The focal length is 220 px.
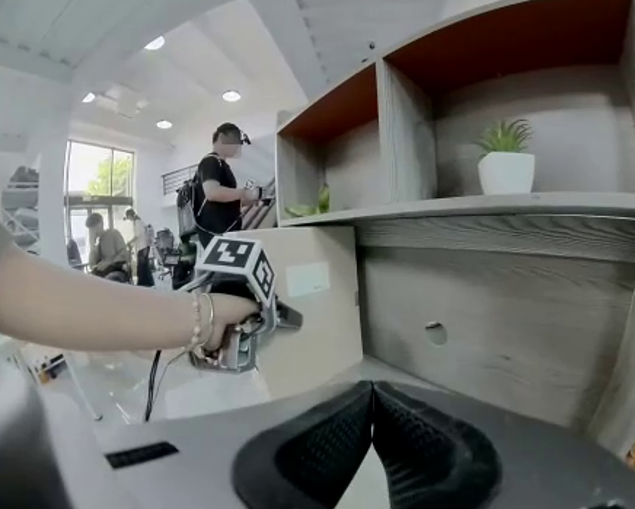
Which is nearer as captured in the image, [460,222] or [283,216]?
[460,222]

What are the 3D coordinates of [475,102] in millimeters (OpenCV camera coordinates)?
(225, -245, 248)

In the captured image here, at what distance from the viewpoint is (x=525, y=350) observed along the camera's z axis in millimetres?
211

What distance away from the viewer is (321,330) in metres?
0.429

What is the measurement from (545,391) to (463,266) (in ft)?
0.811

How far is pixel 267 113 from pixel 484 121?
5.726m

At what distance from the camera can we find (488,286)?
10.23 inches

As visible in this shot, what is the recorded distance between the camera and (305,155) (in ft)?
1.746

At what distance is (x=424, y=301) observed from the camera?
1.189ft

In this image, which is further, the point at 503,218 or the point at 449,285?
the point at 449,285

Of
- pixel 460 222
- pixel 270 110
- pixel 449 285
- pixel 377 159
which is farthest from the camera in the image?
pixel 270 110

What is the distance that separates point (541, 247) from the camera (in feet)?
0.612

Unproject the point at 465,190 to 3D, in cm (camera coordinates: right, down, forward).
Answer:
(22.1, -10.6, 28.4)

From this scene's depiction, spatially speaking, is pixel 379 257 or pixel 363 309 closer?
pixel 379 257

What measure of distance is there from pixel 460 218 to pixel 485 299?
0.440 ft

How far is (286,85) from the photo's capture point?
13.457 feet

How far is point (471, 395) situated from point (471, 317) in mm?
162

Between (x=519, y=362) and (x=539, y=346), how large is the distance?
44 mm

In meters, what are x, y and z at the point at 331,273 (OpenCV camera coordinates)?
(0.028, 0.039, 0.453)

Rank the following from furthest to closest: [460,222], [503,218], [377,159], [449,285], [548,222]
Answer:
[377,159] > [449,285] > [460,222] > [503,218] > [548,222]

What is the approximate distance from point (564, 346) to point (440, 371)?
23.0 cm

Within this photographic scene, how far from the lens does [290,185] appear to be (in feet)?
1.699

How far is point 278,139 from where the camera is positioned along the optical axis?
1.617 ft
